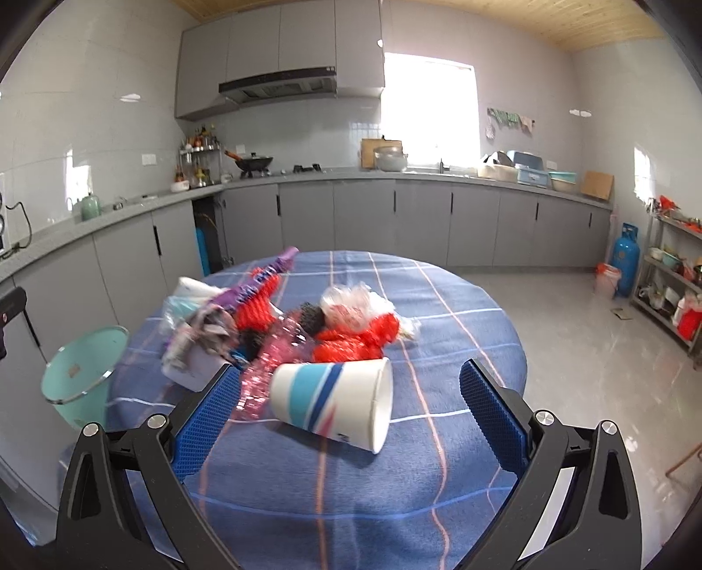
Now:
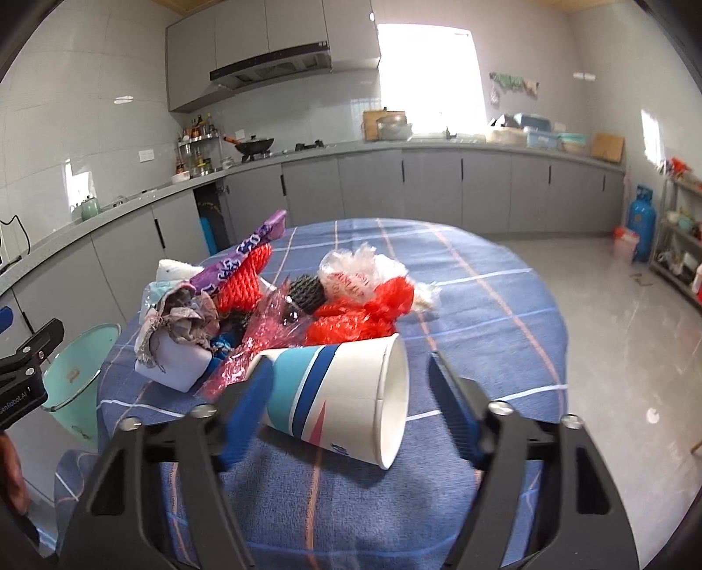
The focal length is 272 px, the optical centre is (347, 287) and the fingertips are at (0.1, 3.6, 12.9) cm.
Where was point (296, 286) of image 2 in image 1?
[301, 313]
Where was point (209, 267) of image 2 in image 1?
[229, 290]
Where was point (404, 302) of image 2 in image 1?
[391, 333]
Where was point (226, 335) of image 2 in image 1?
[239, 349]
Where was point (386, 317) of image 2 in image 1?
[377, 344]
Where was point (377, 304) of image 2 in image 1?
[370, 334]
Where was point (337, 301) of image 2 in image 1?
[336, 328]
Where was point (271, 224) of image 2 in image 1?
[285, 259]
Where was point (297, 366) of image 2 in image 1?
[314, 378]
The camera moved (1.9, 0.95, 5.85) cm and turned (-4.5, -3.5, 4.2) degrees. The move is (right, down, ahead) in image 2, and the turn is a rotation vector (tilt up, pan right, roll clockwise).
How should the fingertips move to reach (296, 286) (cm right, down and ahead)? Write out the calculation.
Same point in image 1: (301, 313)
Lens distortion: small
Corrected for the turn = (301, 313) rotated by (4.5, 3.5, -4.2) degrees = (319, 294)
Disparity in x = 319 - 296 = 23 px
Pixels from centre = 319 - 347 = -28 px
Depth = (focal length * move right - pixels from centre * move ahead) / disparity = (272 * 1.9 - (-28) * 5.85) / 23 = (516.8 - (-163.8)) / 23 = 680.6 / 23 = 29.6 cm
Right of the camera = (x - centre x) * depth / focal length = (296 - 347) * 29.6 / 272 = -5.6 cm
Down from the camera = (y - centre y) * depth / focal length = (286 - 287) * 29.6 / 272 = -0.1 cm
Offset = (right, down, depth) - fingertips = (-5.6, -0.1, 29.6) - (0.1, 3.6, 12.9) = (-5.7, -3.7, 16.7) cm
Between the fingers? no
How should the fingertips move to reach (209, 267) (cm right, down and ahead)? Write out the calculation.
Same point in image 1: (229, 290)
Lens distortion: too large to triangulate
Depth by eye ≈ 24.6 cm
Right of the camera ≈ -13.7 cm
Down from the camera ≈ -2.0 cm
Offset = (right, down, depth) - fingertips = (-13.7, -2.0, 24.6) - (0.1, 3.6, 12.9) = (-13.8, -5.6, 11.7) cm
Between the fingers? no
